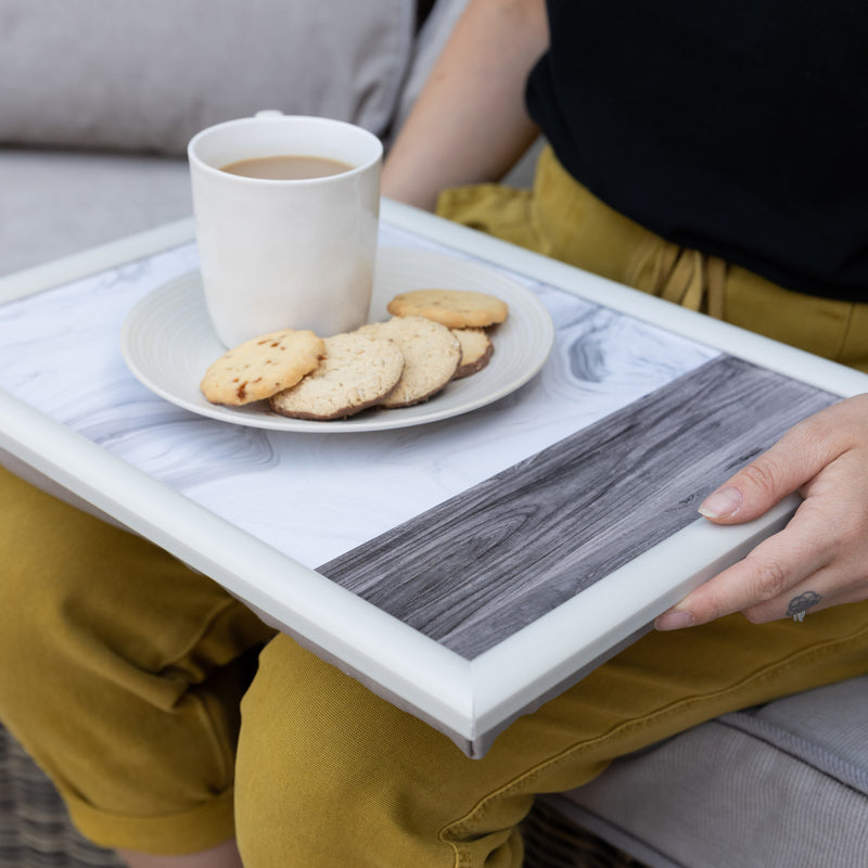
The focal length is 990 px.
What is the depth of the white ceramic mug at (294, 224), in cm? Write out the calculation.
Edge pixels: (270, 112), (270, 333)
Physical size: about 12.3 cm
Size in pixels = 333 - 112 = 221 px
Depth = focal length * physical size / size in pixels = 990 * 12.3 / 221 = 55.1 cm
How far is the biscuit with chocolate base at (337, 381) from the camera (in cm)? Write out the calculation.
Edge pixels: (271, 407), (402, 353)
Physical size: about 7.2 cm
Size in pixels = sqrt((402 - 271)^2 + (407 - 353)^2) = 142 px
Depth = focal length * physical size / size in pixels = 990 * 7.2 / 142 = 50.2 cm
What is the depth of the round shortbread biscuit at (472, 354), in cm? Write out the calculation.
Edge pixels: (464, 329), (464, 378)
Physical size: about 2.8 cm
Size in pixels = 378 - 329 = 49 px
Depth = focal length * physical size / size in pixels = 990 * 2.8 / 49 = 56.6 cm
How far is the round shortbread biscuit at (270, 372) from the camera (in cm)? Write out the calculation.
Edge pixels: (203, 395), (321, 338)
Physical size: about 6.8 cm
Size in pixels = sqrt((321 - 203)^2 + (395 - 338)^2) = 131 px
Depth = focal length * physical size / size in pixels = 990 * 6.8 / 131 = 51.4 cm
